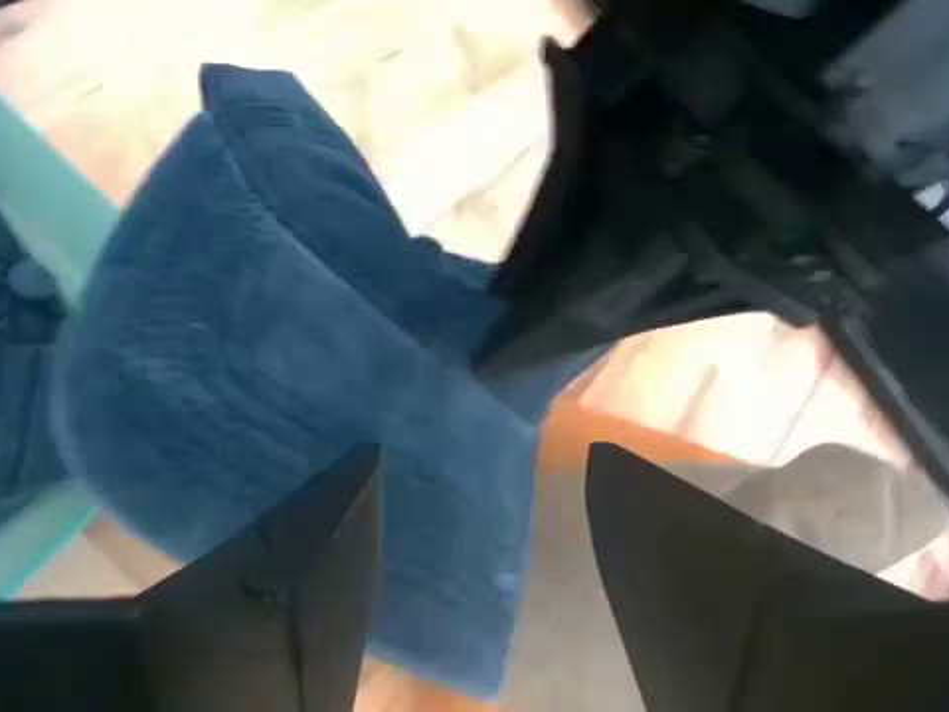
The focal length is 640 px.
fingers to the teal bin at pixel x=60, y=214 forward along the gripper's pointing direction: 15.2 centimeters
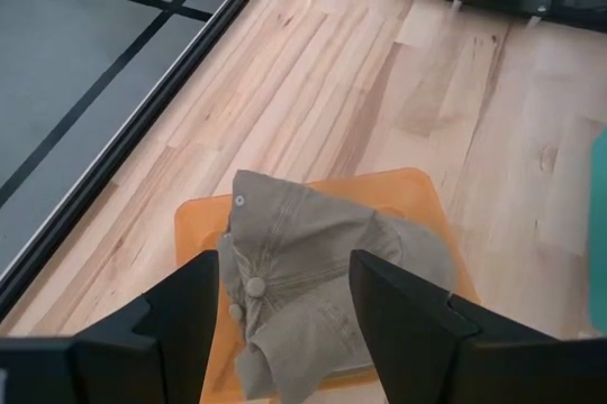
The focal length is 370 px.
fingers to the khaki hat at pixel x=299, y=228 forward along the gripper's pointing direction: 16.1 centimeters
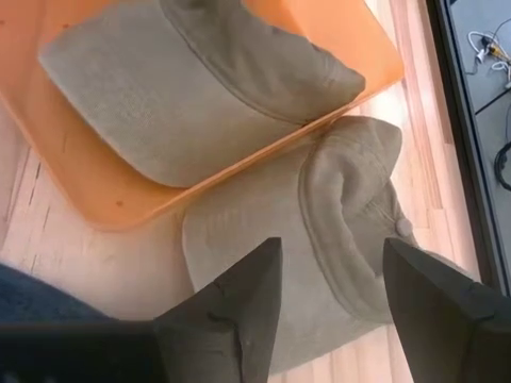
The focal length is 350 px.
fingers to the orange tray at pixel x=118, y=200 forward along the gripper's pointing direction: 10.0 centimeters
